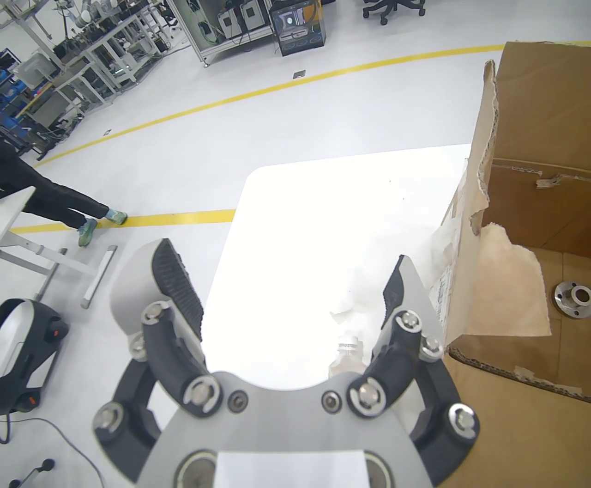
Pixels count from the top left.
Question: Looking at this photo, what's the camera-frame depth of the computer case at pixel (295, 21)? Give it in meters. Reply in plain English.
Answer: From where the picture was taken, the computer case at pixel (295, 21) is about 2.06 meters away.

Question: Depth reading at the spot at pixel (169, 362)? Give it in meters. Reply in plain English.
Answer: From the viewpoint of this photo, the spot at pixel (169, 362) is 0.07 meters away.

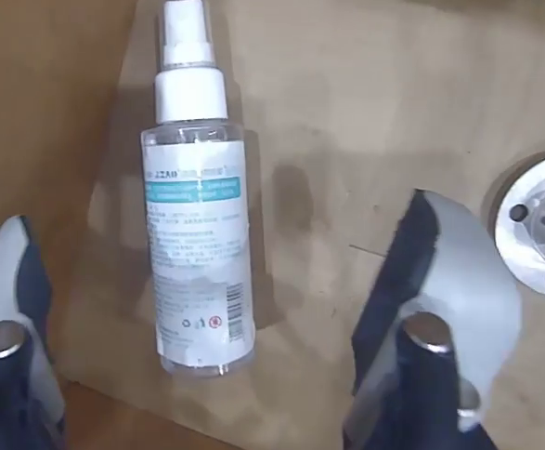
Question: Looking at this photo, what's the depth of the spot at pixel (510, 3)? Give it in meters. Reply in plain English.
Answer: From where the picture was taken, the spot at pixel (510, 3) is about 0.16 meters away.

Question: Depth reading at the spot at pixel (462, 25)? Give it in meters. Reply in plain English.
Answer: From the viewpoint of this photo, the spot at pixel (462, 25) is 0.17 meters away.

